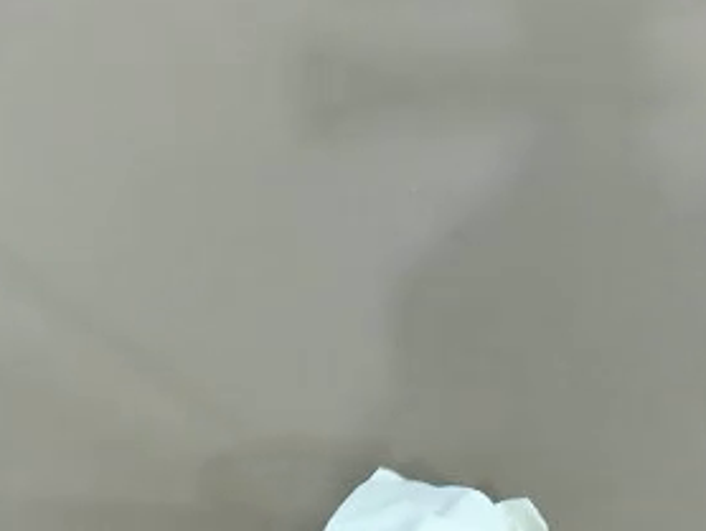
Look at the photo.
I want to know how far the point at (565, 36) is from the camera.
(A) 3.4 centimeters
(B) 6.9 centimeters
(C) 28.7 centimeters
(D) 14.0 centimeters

D

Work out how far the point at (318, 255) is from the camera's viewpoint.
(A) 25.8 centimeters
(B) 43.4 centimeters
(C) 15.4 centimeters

C

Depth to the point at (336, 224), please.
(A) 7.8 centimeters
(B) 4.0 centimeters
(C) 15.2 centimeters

C

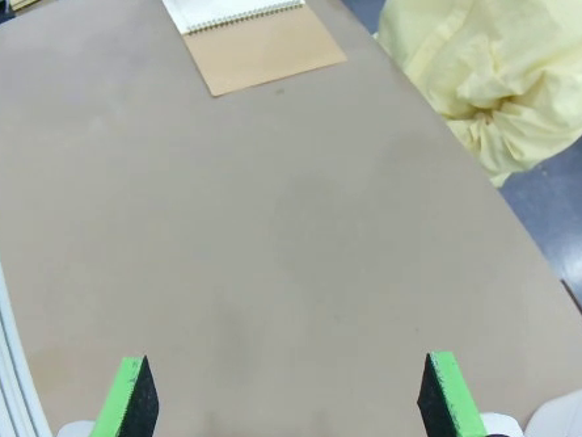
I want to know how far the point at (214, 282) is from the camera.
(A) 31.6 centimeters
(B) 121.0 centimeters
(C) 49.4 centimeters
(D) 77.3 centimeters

C

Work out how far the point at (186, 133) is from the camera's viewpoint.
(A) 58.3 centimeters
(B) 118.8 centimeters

A

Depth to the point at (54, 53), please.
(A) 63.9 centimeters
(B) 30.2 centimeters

A

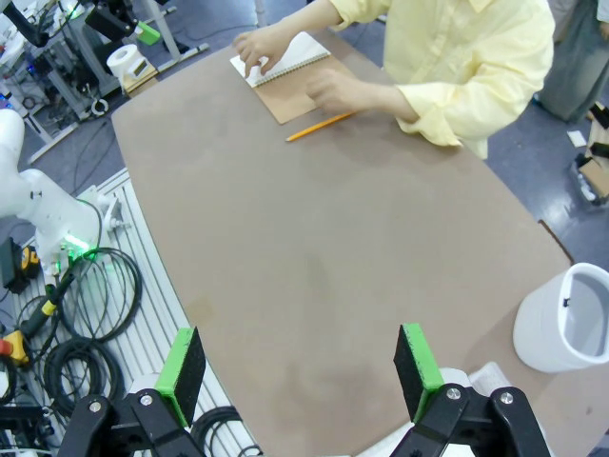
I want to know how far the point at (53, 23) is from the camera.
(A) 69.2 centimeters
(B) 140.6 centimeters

B

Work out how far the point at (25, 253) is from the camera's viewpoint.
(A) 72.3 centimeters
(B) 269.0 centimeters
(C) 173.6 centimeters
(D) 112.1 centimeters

A

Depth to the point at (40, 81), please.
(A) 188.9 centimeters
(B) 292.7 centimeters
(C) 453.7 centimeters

A

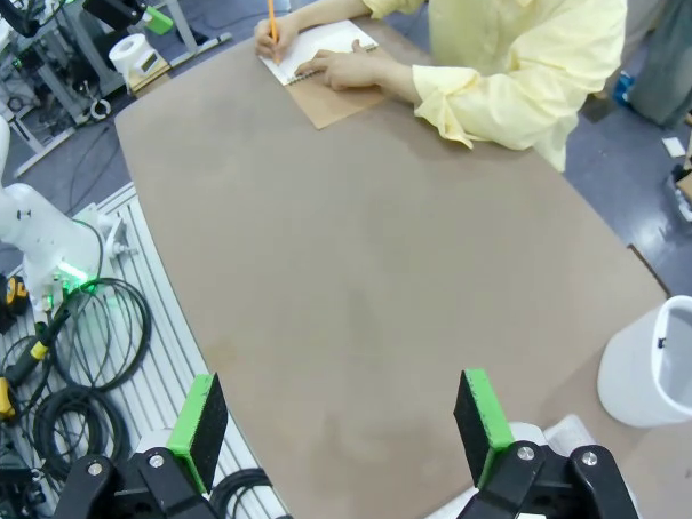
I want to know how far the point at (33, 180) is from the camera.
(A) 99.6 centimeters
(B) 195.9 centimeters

B

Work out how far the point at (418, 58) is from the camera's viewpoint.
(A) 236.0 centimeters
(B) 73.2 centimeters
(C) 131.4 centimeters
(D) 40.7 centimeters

B

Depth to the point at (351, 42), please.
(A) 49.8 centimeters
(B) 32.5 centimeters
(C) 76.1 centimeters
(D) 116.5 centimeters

C

